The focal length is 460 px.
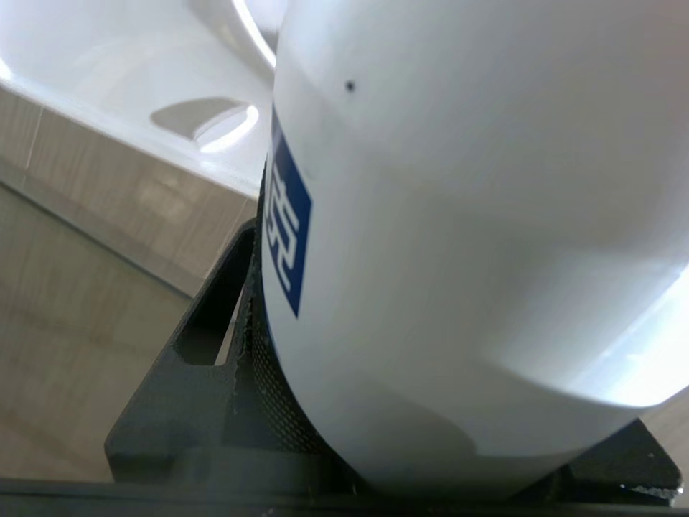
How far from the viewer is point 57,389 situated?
0.83 meters

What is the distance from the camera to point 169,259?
675 mm

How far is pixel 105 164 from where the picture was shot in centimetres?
60.8

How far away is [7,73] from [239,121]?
5.36 inches

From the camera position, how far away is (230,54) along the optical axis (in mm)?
245

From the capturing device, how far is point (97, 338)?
0.77 meters

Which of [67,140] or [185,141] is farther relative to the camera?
[67,140]

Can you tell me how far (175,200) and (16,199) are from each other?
0.24m

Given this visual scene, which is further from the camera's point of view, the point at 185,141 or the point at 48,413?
the point at 48,413

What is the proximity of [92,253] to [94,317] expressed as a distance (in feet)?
0.42

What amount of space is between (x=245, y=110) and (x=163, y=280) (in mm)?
496

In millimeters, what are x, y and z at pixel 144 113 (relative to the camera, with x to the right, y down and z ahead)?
(-118, -86, 265)

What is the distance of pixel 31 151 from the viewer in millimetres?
604

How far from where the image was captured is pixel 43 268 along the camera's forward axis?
697 mm

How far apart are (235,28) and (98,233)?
1.739ft

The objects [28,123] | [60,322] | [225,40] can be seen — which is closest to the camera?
[225,40]

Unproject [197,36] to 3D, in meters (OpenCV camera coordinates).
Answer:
(-0.079, -0.119, 0.242)

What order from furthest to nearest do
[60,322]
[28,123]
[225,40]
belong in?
[60,322], [28,123], [225,40]

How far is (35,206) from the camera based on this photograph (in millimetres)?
639

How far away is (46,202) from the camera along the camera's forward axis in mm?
638

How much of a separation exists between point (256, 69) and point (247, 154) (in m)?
0.05

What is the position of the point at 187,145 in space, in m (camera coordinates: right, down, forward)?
(-0.096, -0.069, 0.275)
